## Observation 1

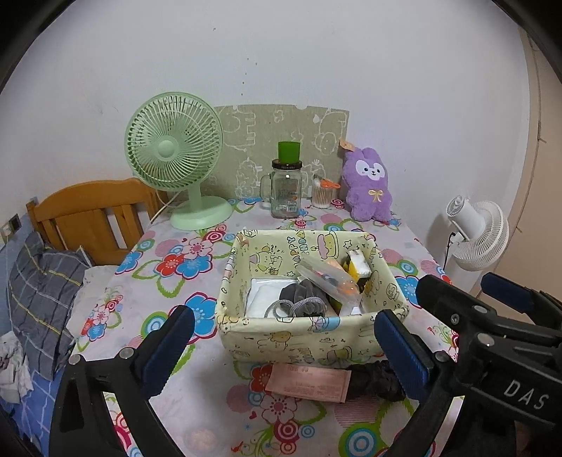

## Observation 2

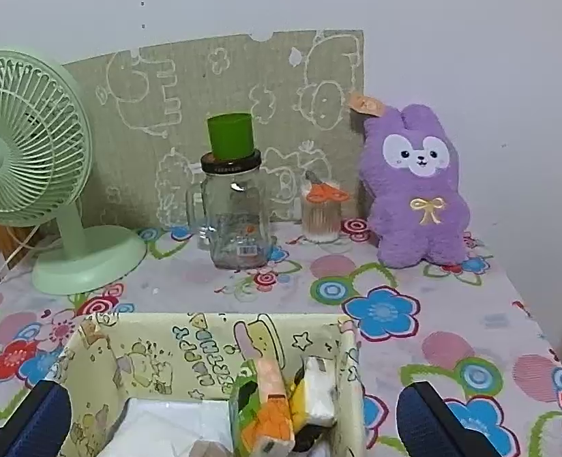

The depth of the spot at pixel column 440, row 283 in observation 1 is 9.0 cm.
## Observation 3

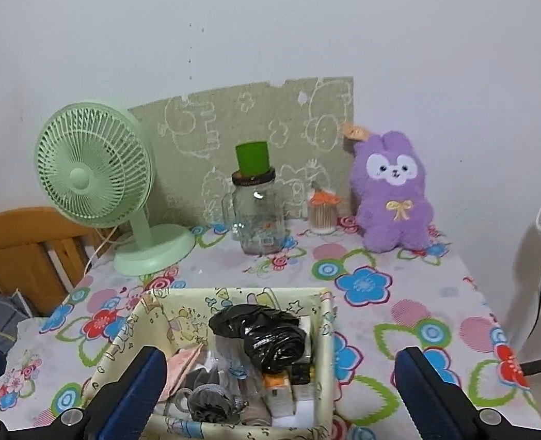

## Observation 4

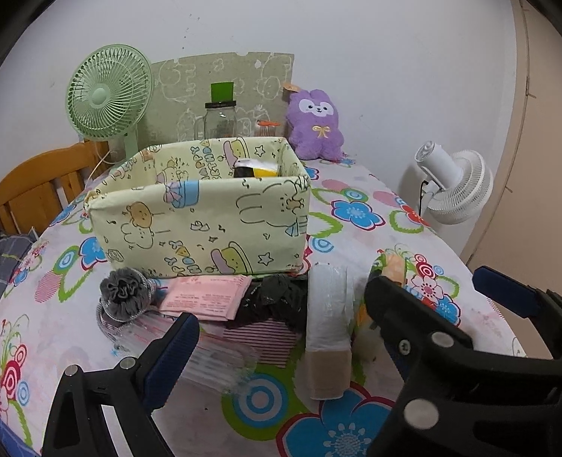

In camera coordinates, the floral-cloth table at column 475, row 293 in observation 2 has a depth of 45.4 cm.
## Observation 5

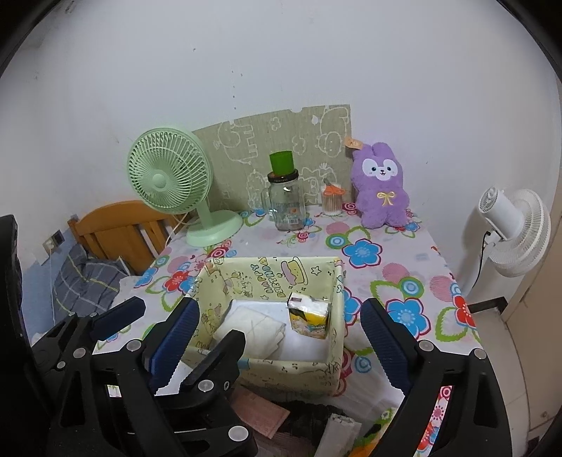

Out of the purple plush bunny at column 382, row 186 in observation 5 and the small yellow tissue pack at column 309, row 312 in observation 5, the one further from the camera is the purple plush bunny.
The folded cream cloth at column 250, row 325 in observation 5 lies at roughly 28.6 cm from the camera.
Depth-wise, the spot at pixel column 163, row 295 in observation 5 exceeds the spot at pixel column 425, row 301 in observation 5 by 12.7 cm.
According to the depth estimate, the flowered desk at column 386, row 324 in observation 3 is 36.3 cm from the camera.
